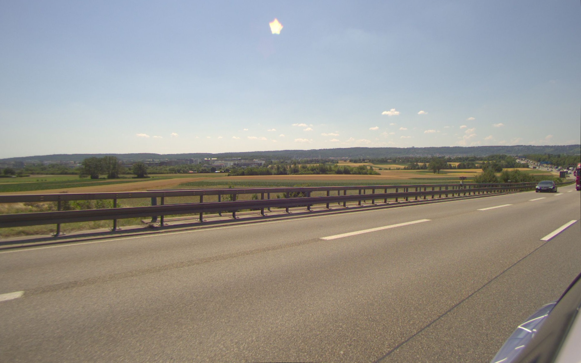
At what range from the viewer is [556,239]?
7.61 m

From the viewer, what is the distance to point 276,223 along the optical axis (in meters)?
10.6

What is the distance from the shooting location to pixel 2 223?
6952mm

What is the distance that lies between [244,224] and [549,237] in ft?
28.6

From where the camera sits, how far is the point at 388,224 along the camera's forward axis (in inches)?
400

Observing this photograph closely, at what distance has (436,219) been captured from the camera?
37.2 ft

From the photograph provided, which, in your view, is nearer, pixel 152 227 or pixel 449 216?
pixel 152 227

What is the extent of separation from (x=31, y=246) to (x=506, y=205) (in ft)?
69.4

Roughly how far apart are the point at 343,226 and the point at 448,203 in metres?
12.4

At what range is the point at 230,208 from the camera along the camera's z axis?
10816mm

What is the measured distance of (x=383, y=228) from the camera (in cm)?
930

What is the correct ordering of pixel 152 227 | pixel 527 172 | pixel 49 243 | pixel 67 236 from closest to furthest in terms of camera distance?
pixel 49 243
pixel 67 236
pixel 152 227
pixel 527 172

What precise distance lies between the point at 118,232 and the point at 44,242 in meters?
1.59

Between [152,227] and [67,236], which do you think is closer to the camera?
[67,236]

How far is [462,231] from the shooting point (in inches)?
344

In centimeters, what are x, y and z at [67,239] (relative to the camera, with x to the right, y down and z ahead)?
(-545, 147, 747)

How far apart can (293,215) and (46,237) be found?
26.0 ft

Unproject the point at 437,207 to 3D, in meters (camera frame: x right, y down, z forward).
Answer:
(8.26, 1.54, 16.51)

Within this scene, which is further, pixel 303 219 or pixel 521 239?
pixel 303 219

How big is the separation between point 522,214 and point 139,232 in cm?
1477

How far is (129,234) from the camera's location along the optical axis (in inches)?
324

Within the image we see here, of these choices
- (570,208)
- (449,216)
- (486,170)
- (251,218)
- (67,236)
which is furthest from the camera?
(486,170)

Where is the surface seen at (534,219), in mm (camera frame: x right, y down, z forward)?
(9432, 1512, 11418)
